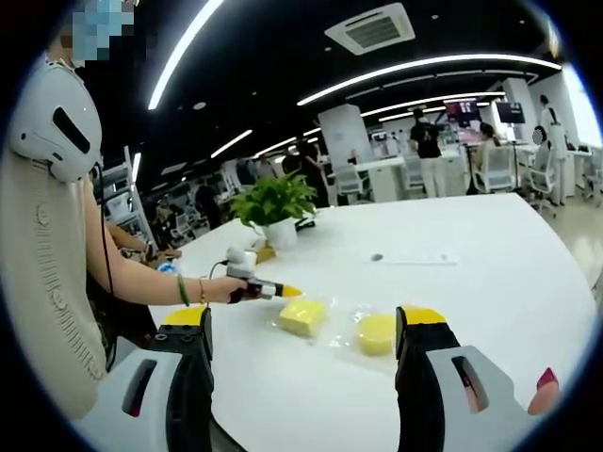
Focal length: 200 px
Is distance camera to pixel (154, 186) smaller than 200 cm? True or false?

False

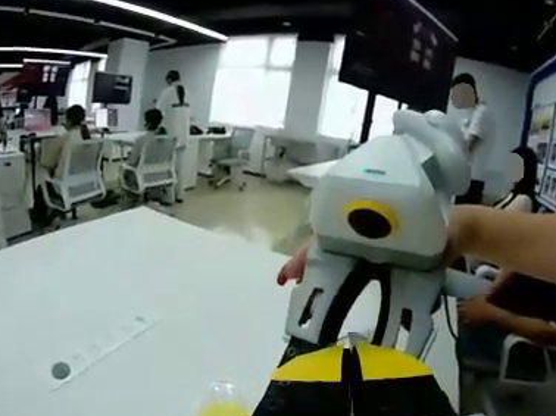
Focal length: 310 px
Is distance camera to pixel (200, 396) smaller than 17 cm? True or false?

False

